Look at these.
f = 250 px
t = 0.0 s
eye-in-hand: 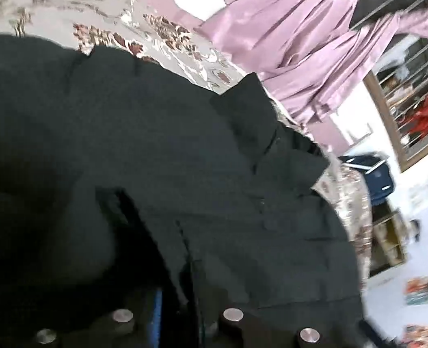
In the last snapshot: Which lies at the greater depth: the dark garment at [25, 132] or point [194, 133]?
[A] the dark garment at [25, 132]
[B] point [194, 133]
B

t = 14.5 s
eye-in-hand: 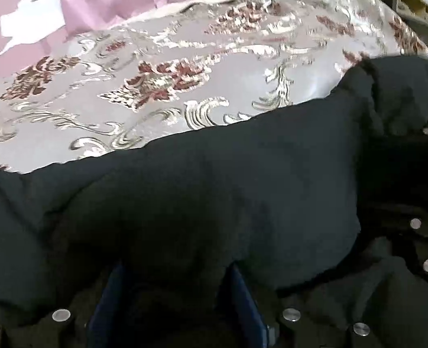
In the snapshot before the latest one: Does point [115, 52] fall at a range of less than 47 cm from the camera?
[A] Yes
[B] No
A

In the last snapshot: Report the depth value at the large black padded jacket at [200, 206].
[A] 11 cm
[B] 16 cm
A

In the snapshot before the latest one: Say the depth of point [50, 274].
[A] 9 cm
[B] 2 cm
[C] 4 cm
A

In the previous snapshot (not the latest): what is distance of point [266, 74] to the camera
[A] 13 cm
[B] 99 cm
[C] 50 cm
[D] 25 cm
B

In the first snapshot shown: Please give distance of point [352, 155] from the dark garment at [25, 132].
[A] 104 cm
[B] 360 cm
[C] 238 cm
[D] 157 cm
D

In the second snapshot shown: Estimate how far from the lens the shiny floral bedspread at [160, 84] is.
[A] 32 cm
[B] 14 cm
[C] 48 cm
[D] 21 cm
A

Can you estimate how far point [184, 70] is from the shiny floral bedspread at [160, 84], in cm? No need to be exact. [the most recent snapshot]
4 cm.

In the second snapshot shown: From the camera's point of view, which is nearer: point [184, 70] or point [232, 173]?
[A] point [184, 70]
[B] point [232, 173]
B

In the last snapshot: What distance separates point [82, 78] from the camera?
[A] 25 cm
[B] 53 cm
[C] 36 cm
C

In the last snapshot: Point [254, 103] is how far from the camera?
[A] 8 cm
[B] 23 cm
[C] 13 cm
B

